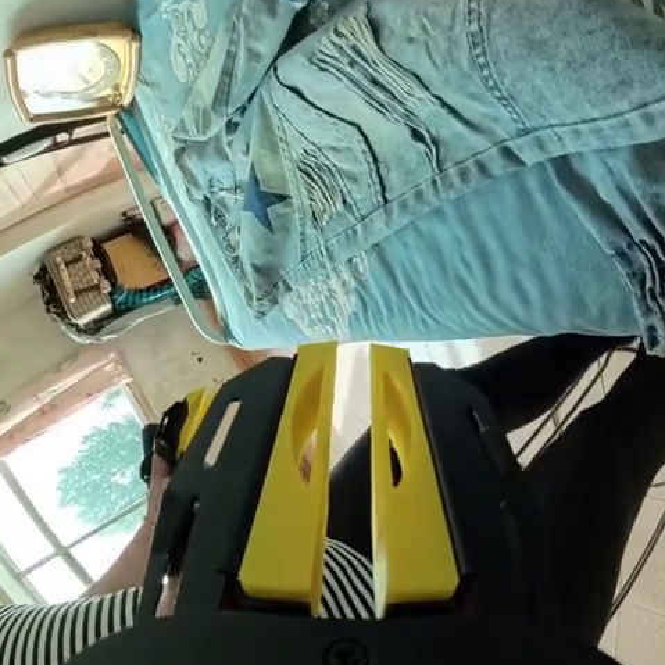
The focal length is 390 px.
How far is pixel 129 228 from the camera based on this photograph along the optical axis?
8.191 feet

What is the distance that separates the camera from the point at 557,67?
0.519 ft

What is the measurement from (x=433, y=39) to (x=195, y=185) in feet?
2.369

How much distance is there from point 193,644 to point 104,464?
3.749m

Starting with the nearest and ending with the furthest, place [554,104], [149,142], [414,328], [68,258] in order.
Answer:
[554,104] → [414,328] → [149,142] → [68,258]

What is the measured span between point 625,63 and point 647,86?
0.015 metres

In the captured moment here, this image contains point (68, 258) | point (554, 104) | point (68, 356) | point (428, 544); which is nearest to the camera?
point (428, 544)

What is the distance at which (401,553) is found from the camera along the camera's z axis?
0.062 metres

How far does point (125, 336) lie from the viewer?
2.873 meters

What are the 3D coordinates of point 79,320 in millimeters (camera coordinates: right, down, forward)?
(-1583, -99, 2167)

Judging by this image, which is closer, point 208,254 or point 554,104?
point 554,104

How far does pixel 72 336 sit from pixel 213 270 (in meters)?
1.861

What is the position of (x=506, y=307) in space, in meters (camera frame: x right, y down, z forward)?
(0.163, -0.025, 0.346)

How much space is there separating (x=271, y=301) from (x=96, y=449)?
10.220 feet

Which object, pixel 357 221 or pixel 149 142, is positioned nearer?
pixel 357 221

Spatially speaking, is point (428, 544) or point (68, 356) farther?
point (68, 356)

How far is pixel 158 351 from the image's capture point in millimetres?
3025

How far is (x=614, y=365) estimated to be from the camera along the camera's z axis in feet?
2.606

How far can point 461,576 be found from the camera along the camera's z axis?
0.058 meters

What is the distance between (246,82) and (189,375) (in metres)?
3.019

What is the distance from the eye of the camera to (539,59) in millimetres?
163

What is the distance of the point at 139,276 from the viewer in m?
2.428

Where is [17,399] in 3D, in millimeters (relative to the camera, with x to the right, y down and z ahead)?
(-2529, 484, 2515)
